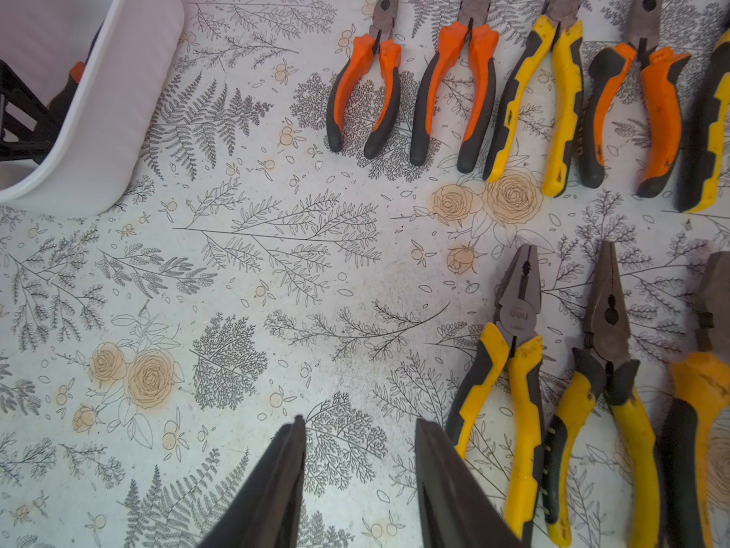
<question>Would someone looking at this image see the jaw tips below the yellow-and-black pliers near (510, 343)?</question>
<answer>Yes.</answer>
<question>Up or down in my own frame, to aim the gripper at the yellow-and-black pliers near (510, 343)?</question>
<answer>Down.</answer>
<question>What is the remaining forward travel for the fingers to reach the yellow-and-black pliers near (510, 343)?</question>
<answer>8.4 cm.</answer>
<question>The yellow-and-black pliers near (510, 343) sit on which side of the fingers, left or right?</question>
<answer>Right.</answer>
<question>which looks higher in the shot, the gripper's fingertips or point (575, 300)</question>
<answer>Point (575, 300).</answer>
